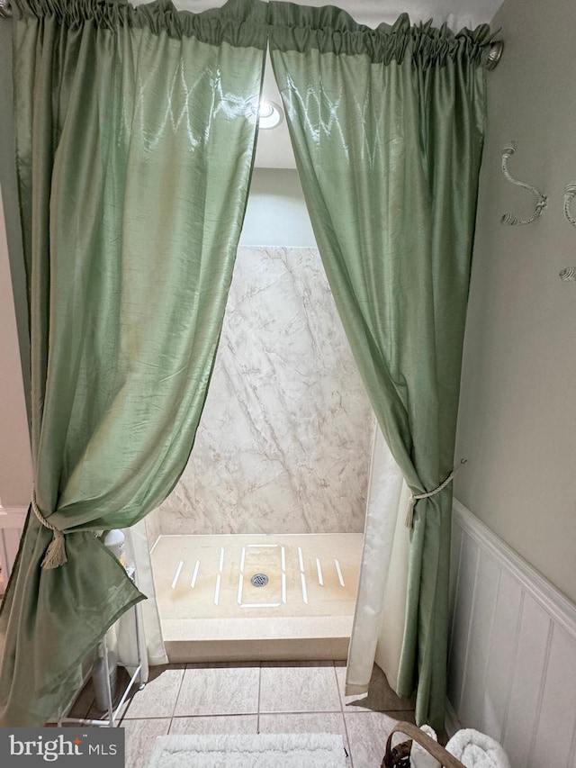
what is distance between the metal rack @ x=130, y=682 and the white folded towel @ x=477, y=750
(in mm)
1161mm.
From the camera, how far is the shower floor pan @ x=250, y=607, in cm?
209.4cm.
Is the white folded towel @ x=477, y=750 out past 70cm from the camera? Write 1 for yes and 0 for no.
1
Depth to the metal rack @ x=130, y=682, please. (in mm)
1662mm.
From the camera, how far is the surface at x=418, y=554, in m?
1.517m.
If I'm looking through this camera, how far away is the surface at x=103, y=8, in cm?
137.4cm.
